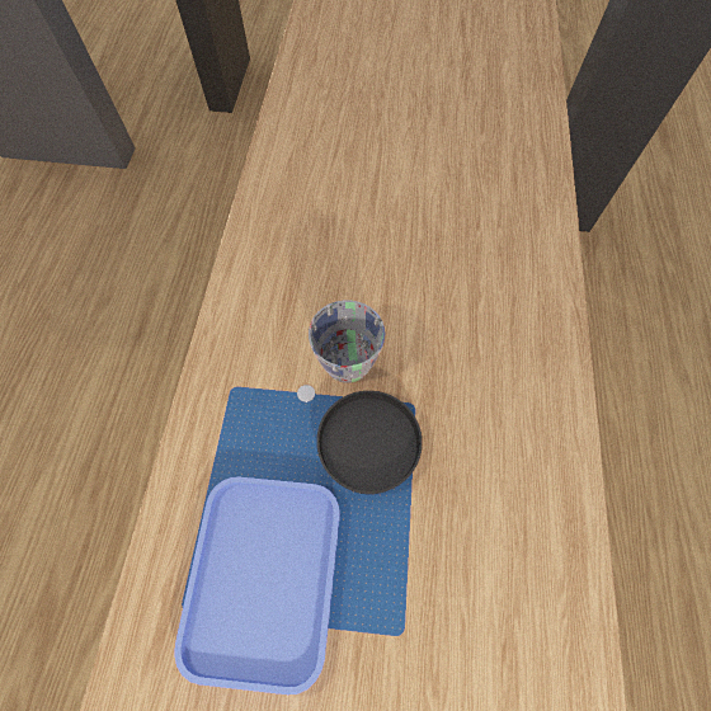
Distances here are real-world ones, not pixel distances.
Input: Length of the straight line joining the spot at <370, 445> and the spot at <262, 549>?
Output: 0.18 meters
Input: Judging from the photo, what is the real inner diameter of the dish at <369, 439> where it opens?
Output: 0.13 meters
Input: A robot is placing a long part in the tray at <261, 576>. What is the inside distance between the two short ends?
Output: 0.20 meters
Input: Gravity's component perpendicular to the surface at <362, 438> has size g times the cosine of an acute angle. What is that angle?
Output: 0 deg
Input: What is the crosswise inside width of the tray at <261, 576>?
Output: 0.15 meters
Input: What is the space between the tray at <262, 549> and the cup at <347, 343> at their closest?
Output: 0.14 meters
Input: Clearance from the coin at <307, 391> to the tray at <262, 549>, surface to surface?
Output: 0.11 meters
